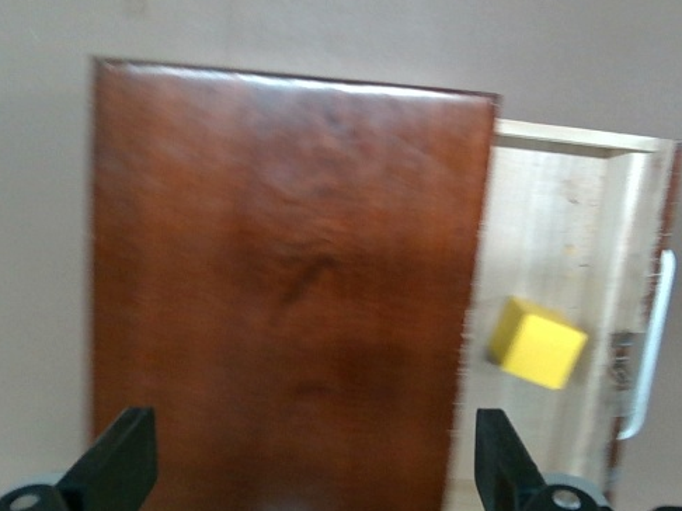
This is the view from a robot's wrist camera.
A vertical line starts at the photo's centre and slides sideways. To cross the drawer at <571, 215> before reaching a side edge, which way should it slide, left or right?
Right.
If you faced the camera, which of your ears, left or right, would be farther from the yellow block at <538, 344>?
Right.
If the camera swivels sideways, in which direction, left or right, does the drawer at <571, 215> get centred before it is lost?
Right.
